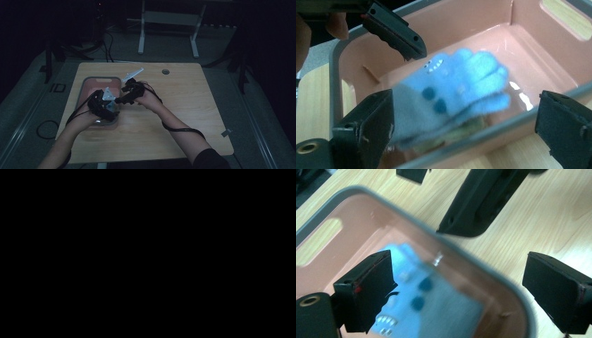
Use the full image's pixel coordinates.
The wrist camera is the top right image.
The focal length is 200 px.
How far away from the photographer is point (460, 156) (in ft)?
0.58

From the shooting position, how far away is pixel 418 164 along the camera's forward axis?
137 mm

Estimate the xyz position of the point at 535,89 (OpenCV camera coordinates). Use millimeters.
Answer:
(114, 6, 238)

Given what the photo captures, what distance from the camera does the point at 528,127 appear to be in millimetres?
189

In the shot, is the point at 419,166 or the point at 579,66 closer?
the point at 419,166

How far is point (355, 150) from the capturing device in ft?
0.18

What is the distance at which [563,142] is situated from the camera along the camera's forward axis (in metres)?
0.08

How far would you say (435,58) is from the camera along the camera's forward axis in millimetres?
219

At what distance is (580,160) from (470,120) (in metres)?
0.12

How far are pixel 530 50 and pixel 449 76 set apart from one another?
0.14m

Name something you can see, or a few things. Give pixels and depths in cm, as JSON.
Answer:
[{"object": "light blue glove", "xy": [453, 89], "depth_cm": 18.7}]

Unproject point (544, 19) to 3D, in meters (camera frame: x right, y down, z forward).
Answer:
(0.126, -0.081, 0.246)

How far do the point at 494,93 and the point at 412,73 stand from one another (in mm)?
89

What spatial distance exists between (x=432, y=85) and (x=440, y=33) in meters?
0.12

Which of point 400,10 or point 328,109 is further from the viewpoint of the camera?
point 328,109

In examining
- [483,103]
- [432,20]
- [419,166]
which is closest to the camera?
[419,166]

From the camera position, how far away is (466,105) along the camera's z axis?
0.17 meters

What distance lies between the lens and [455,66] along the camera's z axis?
204 mm
